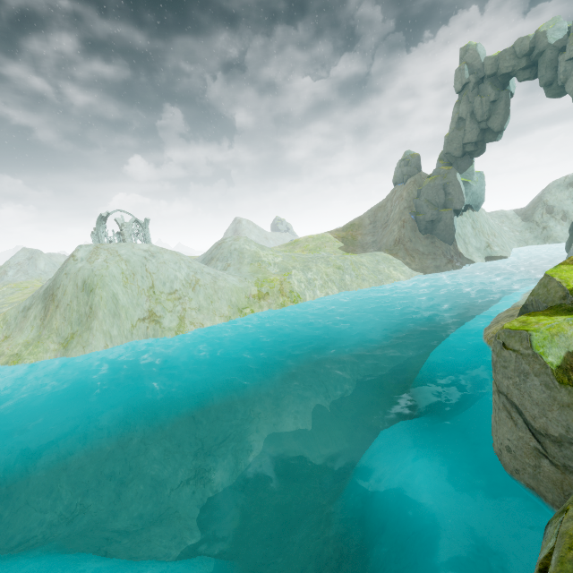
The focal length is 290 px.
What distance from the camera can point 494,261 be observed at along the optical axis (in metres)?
42.7

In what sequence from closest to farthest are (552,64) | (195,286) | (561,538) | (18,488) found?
1. (561,538)
2. (18,488)
3. (195,286)
4. (552,64)

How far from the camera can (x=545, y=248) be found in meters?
53.4

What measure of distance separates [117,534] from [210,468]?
17.6 feet

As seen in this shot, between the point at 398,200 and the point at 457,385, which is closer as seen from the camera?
the point at 457,385

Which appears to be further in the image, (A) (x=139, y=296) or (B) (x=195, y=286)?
(B) (x=195, y=286)

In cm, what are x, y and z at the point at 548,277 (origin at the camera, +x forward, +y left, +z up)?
(937, -856, 28)

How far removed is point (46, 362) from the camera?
23.0 m

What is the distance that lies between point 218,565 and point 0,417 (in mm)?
18885

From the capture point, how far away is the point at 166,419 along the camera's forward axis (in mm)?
19906

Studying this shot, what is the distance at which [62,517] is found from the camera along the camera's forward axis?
15.7m

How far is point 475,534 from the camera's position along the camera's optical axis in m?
7.58

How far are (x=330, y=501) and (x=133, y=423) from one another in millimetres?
13980

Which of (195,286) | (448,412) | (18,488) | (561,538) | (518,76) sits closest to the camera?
(561,538)

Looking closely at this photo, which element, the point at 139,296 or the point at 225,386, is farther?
the point at 139,296

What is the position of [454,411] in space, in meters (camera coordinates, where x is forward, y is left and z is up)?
(14.03, -8.22, -6.12)

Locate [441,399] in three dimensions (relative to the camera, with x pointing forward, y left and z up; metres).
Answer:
(16.19, -8.78, -6.40)

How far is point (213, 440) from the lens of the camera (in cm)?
1983

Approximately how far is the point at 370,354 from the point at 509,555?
68.0ft

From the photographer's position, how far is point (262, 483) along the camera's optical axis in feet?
55.6

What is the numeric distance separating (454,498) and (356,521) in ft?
14.8

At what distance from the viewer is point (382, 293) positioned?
34.3 metres

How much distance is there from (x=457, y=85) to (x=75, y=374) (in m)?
58.2
